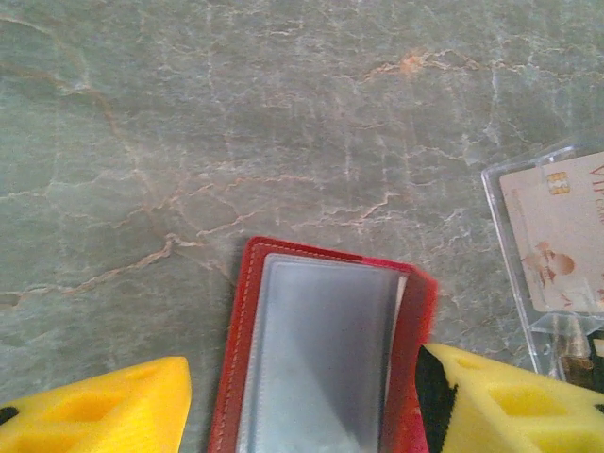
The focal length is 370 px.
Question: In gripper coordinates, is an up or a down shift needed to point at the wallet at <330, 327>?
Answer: down

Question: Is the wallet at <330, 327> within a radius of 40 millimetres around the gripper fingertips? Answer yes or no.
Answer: no

